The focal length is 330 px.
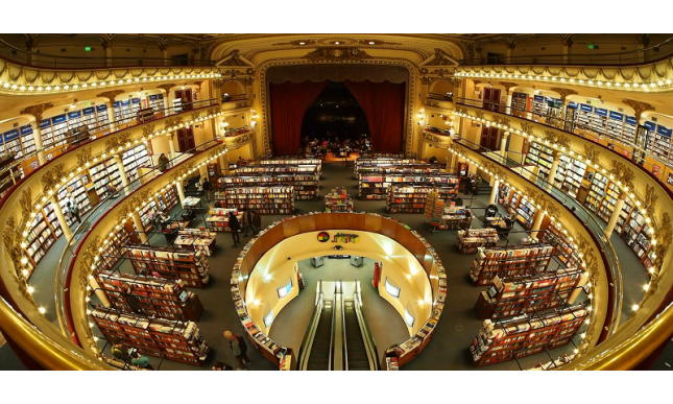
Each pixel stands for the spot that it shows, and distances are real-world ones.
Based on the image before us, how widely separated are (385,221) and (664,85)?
8.24 m

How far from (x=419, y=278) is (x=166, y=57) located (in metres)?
13.4

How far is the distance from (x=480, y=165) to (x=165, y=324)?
42.3ft

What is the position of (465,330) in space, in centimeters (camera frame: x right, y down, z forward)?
(322, 319, 810)

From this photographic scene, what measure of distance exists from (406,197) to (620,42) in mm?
7946

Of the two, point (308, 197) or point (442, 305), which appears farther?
point (308, 197)

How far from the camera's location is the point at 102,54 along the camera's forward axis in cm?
1137

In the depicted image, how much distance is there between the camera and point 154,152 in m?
14.7

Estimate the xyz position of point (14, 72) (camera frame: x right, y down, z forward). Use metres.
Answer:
(-6.18, -2.48, 6.25)

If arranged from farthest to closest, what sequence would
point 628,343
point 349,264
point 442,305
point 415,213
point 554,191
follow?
point 349,264
point 415,213
point 554,191
point 442,305
point 628,343

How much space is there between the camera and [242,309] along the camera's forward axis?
8359mm

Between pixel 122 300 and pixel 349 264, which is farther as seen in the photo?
pixel 349 264

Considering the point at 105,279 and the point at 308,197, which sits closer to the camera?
the point at 105,279

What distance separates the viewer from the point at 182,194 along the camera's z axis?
13859 millimetres

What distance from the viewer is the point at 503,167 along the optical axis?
490 inches

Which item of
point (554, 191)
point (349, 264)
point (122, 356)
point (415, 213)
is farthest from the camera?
point (349, 264)

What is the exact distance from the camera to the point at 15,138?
882 centimetres

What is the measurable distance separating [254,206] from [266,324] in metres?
4.58

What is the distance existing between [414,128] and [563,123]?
8.42 m

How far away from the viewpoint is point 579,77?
28.4ft

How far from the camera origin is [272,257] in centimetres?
1245

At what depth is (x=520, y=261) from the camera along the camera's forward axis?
974 cm

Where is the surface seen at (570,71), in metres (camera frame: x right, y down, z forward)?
(6.42, -3.58, 8.95)
